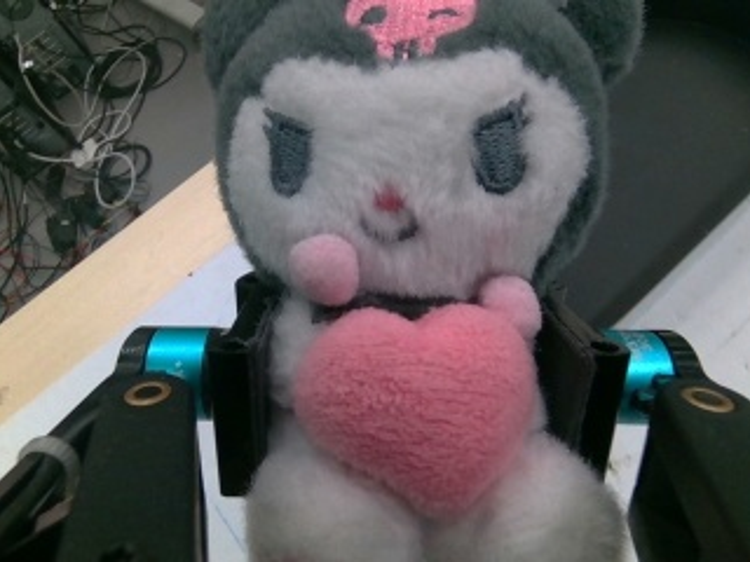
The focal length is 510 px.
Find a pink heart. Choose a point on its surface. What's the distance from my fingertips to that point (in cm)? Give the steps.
Where the fingertips would meet: pixel (390, 309), depth: about 11.2 cm
Pink heart: pixel (416, 392), depth: about 5.3 cm
Ahead = object depth - fingertip depth = 5.3 - 11.2 = -5.9 cm
Right of the fingertips: about -0.3 cm
Down from the fingertips: about 0.5 cm
Total distance = sqrt(ahead^2 + right^2 + down^2) = sqrt((-5.9)^2 + (-0.3)^2 + 0.5^2) = 5.9 cm
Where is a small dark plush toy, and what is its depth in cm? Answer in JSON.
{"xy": [411, 158], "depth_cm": 6.0}
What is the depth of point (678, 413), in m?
0.065
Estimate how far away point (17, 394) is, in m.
0.333
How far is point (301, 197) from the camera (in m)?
0.065
